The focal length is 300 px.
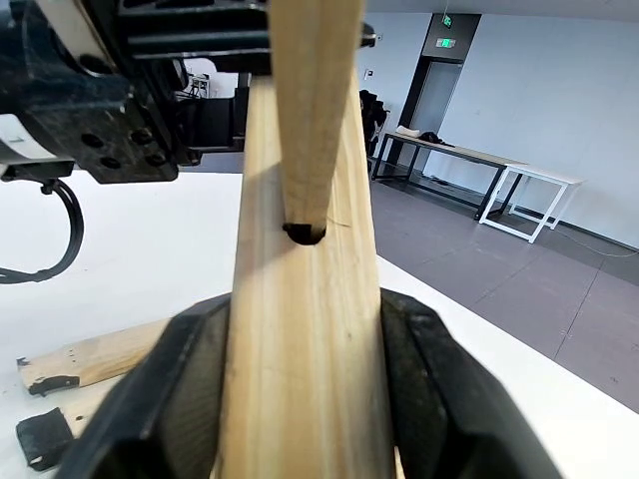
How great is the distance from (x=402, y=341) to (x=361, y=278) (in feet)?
0.07

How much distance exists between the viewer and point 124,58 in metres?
0.09

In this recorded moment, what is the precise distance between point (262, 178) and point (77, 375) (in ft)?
0.82

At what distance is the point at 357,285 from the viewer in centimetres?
8.7

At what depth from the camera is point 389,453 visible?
0.07 m

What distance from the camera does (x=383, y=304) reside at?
8.5cm

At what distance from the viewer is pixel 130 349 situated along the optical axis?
0.26 metres

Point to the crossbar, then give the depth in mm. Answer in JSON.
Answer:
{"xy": [310, 119], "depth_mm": 55}

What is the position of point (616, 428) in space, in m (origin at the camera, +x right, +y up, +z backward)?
(0.307, -0.169, -0.301)

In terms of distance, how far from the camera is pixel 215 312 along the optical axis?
75 millimetres

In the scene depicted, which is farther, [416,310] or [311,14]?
[416,310]

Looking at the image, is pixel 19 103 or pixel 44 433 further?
pixel 44 433

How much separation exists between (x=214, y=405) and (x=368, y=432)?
3.7 cm

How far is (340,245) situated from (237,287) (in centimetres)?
3.3

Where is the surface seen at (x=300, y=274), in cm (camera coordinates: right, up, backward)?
(-0.5, -0.4, -8.6)

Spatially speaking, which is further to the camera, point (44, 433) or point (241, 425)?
point (44, 433)

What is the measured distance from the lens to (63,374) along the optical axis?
0.24 metres

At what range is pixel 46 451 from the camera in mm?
189
